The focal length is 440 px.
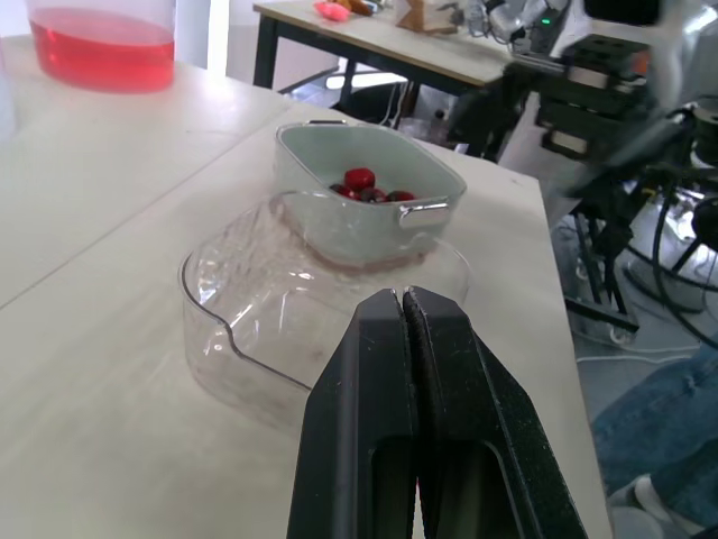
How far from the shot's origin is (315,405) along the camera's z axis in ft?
0.211

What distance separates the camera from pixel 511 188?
65.0 centimetres

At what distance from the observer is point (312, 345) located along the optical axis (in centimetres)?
30.3

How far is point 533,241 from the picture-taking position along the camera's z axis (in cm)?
50.9

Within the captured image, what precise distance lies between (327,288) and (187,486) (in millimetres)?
171

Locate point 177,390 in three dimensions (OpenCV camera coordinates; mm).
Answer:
(-107, 69, 256)

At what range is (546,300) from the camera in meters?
0.417

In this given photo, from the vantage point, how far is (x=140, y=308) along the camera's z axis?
29.7 cm

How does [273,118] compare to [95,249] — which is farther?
[273,118]

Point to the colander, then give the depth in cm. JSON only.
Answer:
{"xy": [336, 219], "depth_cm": 32.5}

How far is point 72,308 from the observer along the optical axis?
28.4 cm

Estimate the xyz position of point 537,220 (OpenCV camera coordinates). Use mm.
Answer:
(223, -66, 563)

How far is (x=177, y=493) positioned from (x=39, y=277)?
18.6 centimetres

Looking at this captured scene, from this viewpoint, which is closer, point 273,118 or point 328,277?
point 328,277

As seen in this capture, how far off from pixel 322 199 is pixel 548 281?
0.841 ft

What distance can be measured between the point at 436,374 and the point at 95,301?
296 mm

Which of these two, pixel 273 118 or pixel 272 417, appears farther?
pixel 273 118

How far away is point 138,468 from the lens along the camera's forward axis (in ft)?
0.714

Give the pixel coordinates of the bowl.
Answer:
(258,331)
